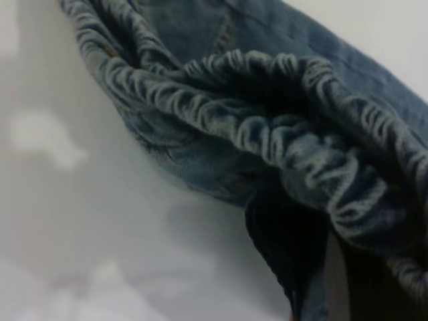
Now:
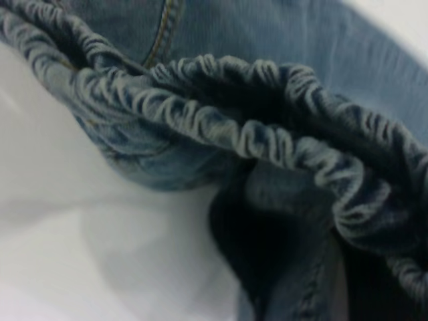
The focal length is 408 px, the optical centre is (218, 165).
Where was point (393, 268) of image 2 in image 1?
on the gripper
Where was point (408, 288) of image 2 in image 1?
on the gripper
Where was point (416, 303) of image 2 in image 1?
on the gripper
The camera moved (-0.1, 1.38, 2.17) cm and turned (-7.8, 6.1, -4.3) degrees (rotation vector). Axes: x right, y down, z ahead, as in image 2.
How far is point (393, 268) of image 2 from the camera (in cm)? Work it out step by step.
In image 1: it moves with the camera, so can't triangulate
Depth ≈ 10.6 cm
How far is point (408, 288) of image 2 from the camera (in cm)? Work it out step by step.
In image 1: it moves with the camera, so can't triangulate
Depth ≈ 9.8 cm
